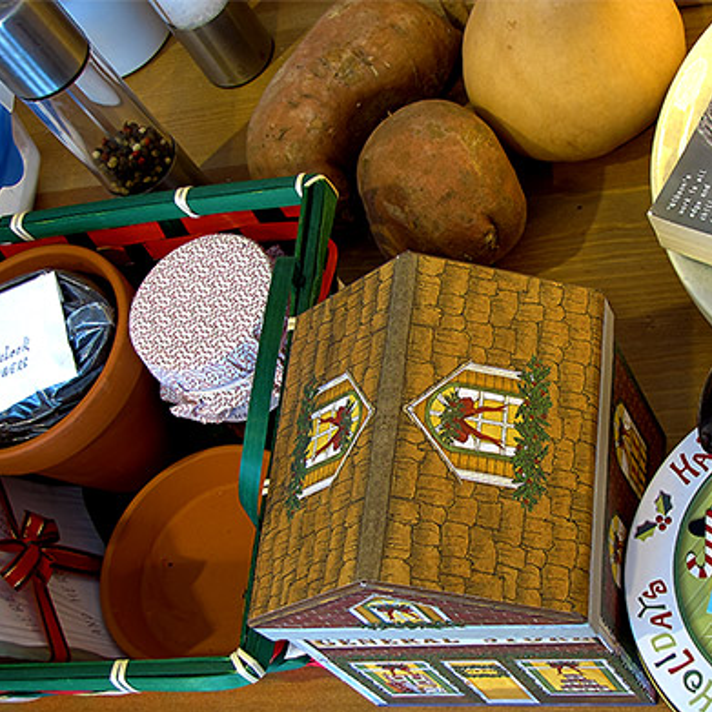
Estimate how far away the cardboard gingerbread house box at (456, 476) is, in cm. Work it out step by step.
Opposite edges: (453, 260), (453, 704)
Real span ~ 21.6 cm
Apparent span = 704 - 260 = 444 px
Focal length ~ 970 px
Distance = focal length * real span / apparent span = 970 * 21.6 / 444 = 47.2 cm
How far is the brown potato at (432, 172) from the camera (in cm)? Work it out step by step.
Opposite edges: (356, 184), (521, 185)
Real span ~ 11.2 cm
Apparent span = sqrt((521 - 356)**2 + (185 - 184)**2) = 165 px
Distance = focal length * real span / apparent span = 970 * 11.2 / 165 = 65.8 cm
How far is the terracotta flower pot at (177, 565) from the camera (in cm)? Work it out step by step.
Opposite edges: (191, 455), (189, 657)
Real span ~ 14.4 cm
Apparent span = sqrt((191 - 189)**2 + (657 - 455)**2) = 202 px
Distance = focal length * real span / apparent span = 970 * 14.4 / 202 = 69.1 cm
